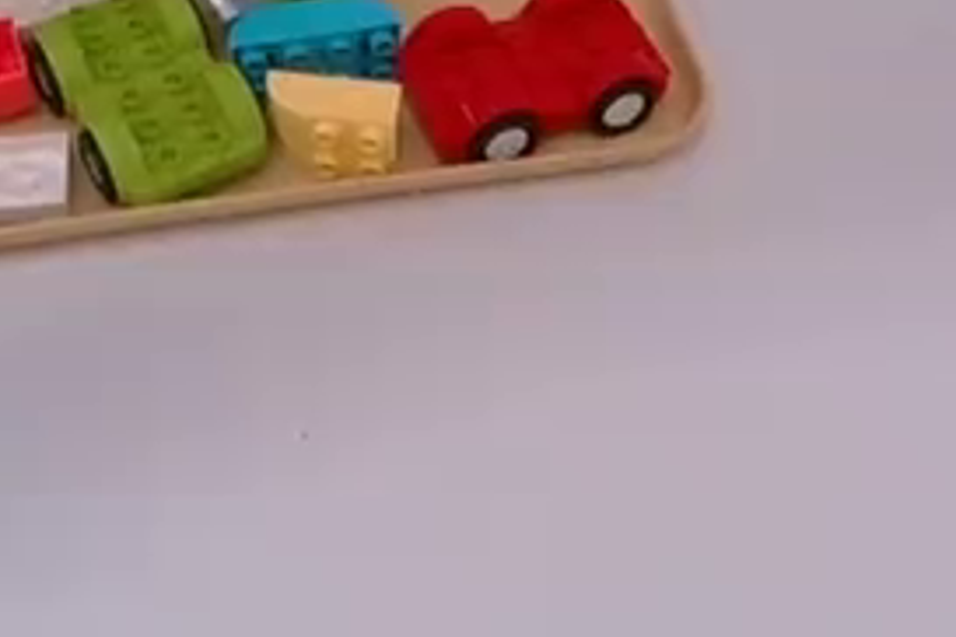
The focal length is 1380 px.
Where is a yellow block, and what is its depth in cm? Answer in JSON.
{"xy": [330, 120], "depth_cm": 47.7}
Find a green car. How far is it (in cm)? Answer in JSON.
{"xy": [169, 120], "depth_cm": 48.0}
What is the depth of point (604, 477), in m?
0.434
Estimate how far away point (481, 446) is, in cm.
43.8
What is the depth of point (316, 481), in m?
0.425
